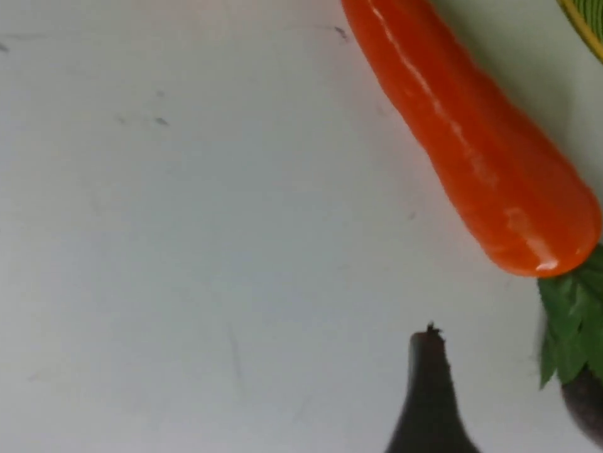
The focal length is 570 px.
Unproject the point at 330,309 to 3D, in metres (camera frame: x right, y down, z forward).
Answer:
(0.012, 0.034, 0.233)

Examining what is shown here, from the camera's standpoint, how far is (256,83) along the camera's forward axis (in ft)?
0.702

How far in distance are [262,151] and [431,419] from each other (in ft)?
0.494

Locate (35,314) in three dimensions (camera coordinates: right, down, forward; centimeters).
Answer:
(-9.9, 3.3, 21.6)

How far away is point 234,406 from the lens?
23.5 centimetres

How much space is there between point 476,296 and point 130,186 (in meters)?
0.147

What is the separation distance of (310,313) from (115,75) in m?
0.116

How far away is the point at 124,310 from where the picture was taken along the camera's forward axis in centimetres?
22.1

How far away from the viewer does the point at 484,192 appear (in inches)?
7.92

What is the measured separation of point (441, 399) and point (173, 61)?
16.4cm

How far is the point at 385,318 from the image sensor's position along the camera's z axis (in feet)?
0.777

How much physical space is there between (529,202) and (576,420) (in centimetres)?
9.7

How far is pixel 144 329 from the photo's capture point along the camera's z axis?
0.733ft

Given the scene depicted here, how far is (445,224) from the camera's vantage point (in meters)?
0.233

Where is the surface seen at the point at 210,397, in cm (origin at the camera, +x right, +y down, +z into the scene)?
(-3.7, 6.9, 23.2)

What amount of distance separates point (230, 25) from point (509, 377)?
0.616ft

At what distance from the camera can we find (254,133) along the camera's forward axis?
217 millimetres

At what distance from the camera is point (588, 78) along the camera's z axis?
0.230m
